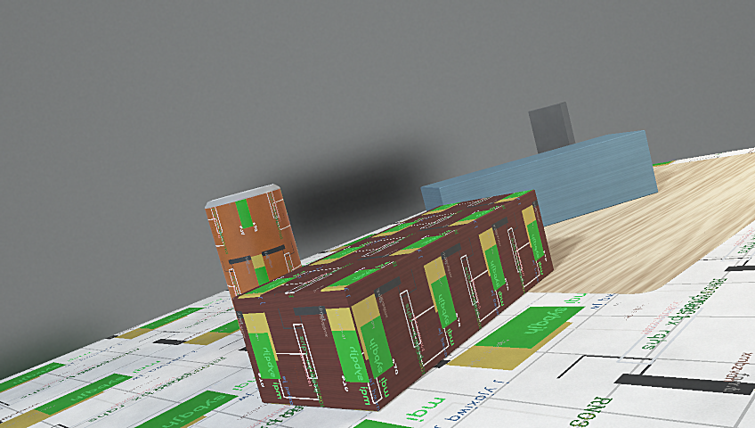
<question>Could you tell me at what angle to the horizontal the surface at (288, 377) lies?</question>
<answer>90°</answer>
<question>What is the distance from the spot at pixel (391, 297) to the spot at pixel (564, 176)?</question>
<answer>40.8 cm</answer>
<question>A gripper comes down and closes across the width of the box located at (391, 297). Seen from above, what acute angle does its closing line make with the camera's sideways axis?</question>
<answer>39°</answer>
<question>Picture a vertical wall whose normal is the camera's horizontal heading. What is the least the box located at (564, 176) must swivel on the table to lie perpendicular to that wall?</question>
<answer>80°</answer>
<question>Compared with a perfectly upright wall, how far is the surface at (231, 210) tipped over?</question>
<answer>0°</answer>
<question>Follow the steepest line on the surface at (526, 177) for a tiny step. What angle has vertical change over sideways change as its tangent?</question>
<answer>90°</answer>
